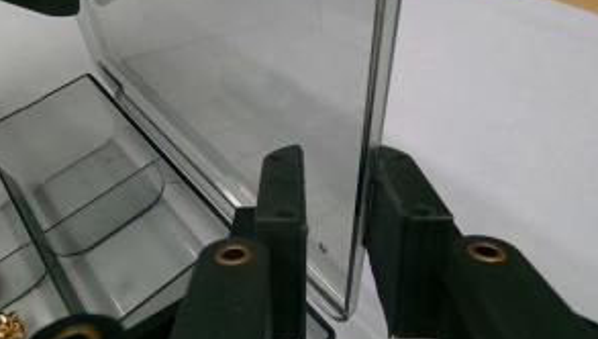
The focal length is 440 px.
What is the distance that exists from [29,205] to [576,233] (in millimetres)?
260

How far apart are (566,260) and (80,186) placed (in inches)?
9.10

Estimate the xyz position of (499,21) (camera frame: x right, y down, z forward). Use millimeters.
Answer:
(130, -97, 285)

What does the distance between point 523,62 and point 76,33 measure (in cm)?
31.4

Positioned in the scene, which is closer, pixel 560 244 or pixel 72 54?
pixel 560 244

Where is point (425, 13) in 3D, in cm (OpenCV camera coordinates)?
(8.6, -10.7, 29.9)

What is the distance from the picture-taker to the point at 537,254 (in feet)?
0.61

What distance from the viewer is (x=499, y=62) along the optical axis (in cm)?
26.1

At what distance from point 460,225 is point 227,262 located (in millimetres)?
155

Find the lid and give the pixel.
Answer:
[241, 39]

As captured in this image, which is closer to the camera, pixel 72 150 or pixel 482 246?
pixel 482 246

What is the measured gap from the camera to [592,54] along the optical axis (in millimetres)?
256

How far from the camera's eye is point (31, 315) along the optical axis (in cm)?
18.8

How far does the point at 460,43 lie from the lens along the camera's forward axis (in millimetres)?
274

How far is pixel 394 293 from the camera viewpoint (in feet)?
0.26

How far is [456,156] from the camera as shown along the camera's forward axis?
22.1 centimetres

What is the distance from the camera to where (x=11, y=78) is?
0.995 feet

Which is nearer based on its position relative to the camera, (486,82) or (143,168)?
(143,168)
